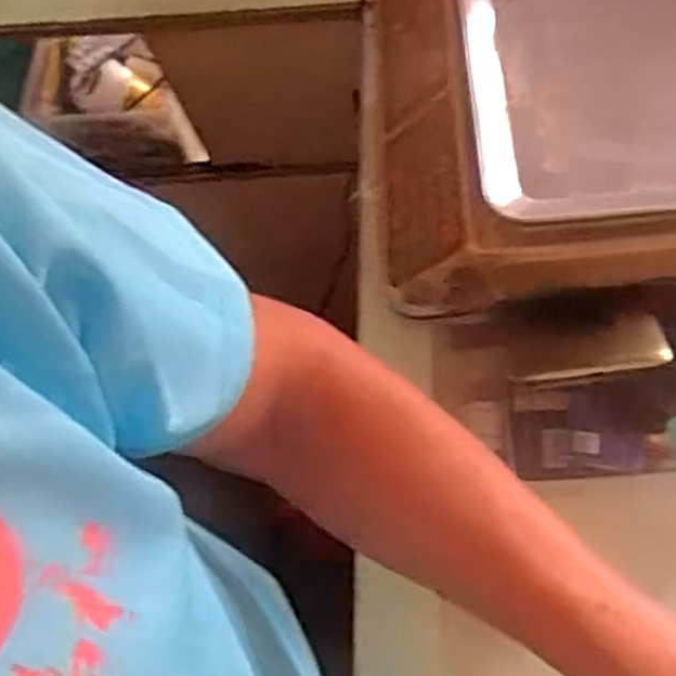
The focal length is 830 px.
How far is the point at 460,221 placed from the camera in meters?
0.52

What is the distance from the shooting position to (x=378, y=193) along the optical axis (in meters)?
0.60

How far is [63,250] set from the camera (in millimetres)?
251

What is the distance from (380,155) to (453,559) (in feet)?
1.08

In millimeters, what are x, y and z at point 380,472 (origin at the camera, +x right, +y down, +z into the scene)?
(21, 59, 382)

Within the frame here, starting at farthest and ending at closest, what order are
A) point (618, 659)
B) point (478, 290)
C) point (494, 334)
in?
point (494, 334) > point (478, 290) > point (618, 659)

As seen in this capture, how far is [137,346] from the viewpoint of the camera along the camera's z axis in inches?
10.96

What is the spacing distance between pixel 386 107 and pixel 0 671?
0.48 metres

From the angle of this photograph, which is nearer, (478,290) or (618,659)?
(618,659)

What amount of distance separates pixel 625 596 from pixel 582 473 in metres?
0.35

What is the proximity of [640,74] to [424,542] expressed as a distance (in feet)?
1.62

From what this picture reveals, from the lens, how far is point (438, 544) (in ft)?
1.24

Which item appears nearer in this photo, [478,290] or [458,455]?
[458,455]

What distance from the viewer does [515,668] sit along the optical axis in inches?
24.36

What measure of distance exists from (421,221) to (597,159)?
27.9 centimetres

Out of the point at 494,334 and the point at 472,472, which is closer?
the point at 472,472

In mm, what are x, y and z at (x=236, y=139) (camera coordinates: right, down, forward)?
(-103, -213, 908)

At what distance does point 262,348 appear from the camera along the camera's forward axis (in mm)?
383

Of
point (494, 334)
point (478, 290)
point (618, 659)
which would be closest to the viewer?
point (618, 659)

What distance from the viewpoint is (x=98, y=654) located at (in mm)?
251

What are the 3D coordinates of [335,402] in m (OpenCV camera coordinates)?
(0.001, 0.028, 0.382)

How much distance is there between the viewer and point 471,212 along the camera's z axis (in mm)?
513

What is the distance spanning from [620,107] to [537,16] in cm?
11.1
